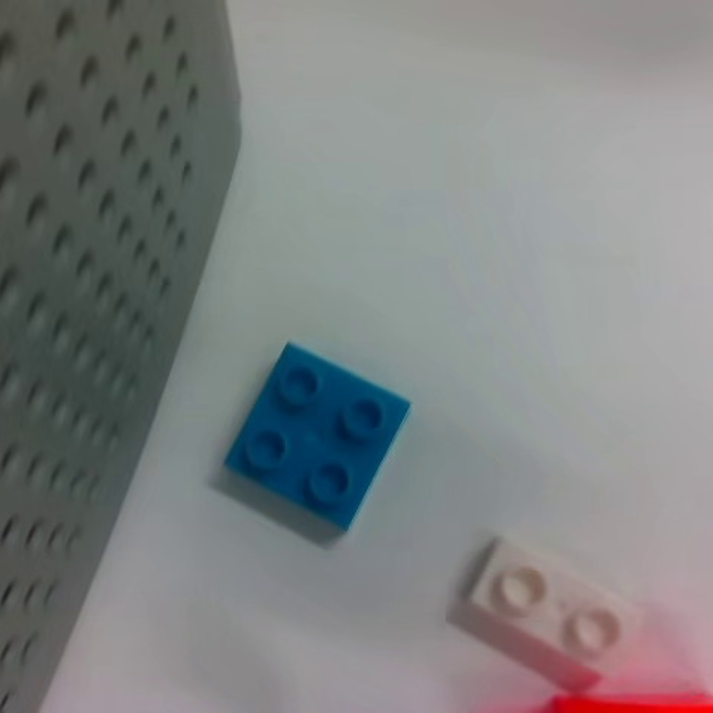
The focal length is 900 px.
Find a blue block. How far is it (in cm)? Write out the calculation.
Pixel: (320, 430)
Edges: (285, 496), (348, 373)
Apparent size = sqrt((348 - 285)**2 + (496 - 373)**2) = 138 px
True size ~ 3.1 cm
Distance = focal length * true size / apparent size = 900 * 3.1 / 138 = 20.2 cm
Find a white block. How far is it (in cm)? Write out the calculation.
Pixel: (525, 590)
Edges: (536, 640), (573, 574)
Apparent size = sqrt((573 - 536)**2 + (640 - 574)**2) = 76 px
True size ~ 1.5 cm
Distance = focal length * true size / apparent size = 900 * 1.5 / 76 = 17.8 cm
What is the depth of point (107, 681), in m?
0.20
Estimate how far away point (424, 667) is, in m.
0.19
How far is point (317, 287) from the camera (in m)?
0.22
